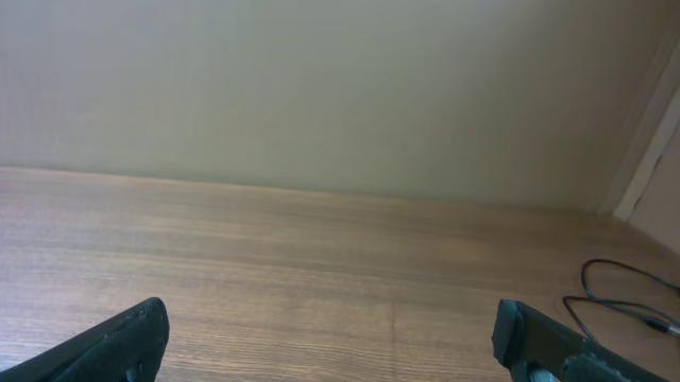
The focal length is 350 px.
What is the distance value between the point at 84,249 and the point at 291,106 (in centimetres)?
36.4

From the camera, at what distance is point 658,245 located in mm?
563

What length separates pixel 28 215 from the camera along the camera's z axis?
48.5 cm

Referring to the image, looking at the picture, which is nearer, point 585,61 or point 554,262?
point 554,262

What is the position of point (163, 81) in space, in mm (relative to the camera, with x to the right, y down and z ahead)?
(-293, -184, 578)

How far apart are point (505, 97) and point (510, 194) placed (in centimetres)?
18.8

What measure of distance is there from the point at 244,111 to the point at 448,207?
15.78 inches

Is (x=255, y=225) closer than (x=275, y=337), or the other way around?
(x=275, y=337)

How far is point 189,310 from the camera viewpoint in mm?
351

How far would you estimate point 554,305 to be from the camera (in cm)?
40.5

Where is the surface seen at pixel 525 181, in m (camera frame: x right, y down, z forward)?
(0.356, -0.015, 0.646)

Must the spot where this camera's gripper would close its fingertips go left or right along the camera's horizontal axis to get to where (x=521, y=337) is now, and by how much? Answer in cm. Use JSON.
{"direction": "right", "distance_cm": 4.6}

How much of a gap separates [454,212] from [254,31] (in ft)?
1.48

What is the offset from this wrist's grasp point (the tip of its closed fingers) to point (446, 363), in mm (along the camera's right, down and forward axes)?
(103, 126, 223)

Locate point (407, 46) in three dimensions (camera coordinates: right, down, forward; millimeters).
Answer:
(114, -232, 554)

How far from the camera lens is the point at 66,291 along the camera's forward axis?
0.36 meters

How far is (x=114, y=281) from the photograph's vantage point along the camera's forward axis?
379mm

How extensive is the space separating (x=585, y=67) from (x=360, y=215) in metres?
0.45

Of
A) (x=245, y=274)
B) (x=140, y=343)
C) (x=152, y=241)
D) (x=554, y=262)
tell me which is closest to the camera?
(x=140, y=343)

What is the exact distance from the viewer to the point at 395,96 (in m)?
0.59

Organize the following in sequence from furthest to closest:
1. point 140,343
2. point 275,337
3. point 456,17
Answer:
1. point 456,17
2. point 275,337
3. point 140,343

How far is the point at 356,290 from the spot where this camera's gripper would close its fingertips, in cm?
31.8

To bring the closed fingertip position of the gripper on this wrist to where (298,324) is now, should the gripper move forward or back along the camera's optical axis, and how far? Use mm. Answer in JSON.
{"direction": "forward", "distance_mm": 251}

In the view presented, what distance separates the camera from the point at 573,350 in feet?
0.22

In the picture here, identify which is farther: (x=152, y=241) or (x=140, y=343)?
(x=152, y=241)

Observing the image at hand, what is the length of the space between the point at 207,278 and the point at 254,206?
187 mm

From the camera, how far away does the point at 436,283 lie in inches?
16.66
